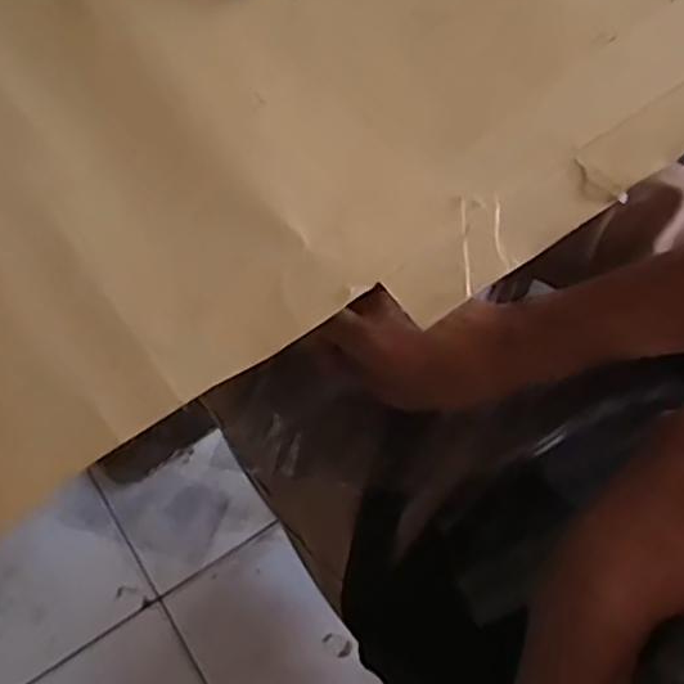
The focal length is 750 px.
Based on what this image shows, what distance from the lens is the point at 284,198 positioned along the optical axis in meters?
0.230

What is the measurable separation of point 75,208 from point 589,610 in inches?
9.55

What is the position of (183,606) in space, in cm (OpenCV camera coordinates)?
(-23.5, 38.3, 114.2)

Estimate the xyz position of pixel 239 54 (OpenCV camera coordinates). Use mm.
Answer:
(-34, -95, 237)

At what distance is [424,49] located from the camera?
24.6 centimetres

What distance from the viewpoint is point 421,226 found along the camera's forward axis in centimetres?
23.6

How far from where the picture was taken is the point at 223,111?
9.15 inches

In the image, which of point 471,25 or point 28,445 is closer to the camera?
point 28,445

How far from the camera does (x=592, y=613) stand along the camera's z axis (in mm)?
308

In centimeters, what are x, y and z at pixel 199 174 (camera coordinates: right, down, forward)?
(-4.5, -5.3, 22.8)

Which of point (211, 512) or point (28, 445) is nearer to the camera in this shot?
point (28, 445)

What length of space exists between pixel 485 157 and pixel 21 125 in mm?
150

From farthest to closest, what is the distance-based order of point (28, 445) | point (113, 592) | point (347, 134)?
point (113, 592), point (347, 134), point (28, 445)

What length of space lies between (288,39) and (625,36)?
0.377 feet

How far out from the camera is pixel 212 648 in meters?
1.146

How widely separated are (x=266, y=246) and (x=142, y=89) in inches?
2.60

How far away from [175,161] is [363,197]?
60 millimetres

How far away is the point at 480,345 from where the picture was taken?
442mm

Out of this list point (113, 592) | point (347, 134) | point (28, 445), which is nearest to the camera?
point (28, 445)

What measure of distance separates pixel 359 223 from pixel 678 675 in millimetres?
253

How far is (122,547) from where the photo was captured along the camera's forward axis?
1151 millimetres

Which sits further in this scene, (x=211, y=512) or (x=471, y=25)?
(x=211, y=512)

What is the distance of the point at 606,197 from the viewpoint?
241 millimetres
